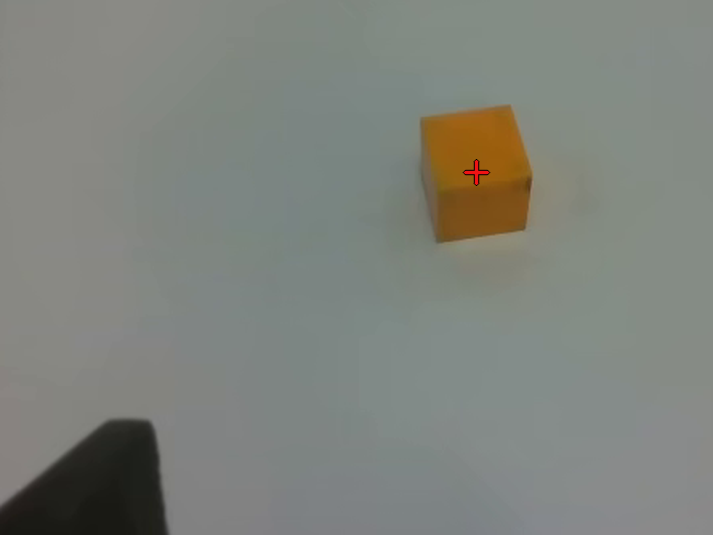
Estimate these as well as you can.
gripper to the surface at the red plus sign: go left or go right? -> Right.
